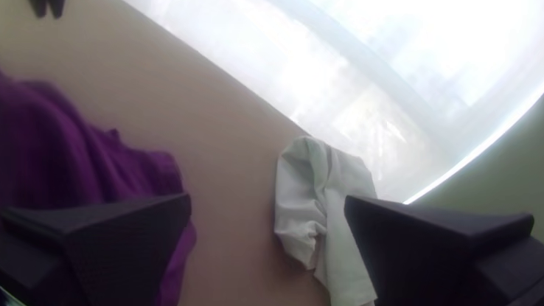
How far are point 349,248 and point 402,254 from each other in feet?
1.017

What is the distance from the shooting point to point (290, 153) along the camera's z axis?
1.511 ft

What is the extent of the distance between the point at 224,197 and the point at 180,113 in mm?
159

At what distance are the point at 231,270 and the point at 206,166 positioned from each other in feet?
0.514

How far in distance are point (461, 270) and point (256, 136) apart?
433 millimetres

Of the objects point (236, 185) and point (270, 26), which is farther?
point (270, 26)

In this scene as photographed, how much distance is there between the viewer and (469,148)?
0.626m

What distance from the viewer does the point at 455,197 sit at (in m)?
0.657

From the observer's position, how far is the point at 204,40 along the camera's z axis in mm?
756

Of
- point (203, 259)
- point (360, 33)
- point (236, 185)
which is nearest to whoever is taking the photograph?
point (203, 259)

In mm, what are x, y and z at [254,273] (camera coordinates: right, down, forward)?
(-22, 159, 308)

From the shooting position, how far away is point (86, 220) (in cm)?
4.8

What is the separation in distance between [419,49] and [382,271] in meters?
0.654

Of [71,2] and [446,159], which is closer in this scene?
[71,2]

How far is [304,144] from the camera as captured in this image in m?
0.455

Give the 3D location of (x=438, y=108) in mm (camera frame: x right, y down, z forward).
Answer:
(479, -119, 604)

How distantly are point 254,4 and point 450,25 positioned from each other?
0.547 m

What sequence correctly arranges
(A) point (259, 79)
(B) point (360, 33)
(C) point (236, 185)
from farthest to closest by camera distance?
(A) point (259, 79) → (B) point (360, 33) → (C) point (236, 185)

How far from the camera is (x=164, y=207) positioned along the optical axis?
0.082 meters

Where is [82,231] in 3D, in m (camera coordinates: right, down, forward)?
(-0.042, 0.018, 0.043)

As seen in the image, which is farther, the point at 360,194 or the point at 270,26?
the point at 270,26

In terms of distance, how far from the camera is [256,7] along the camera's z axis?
640 mm

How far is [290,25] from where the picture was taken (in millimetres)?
639
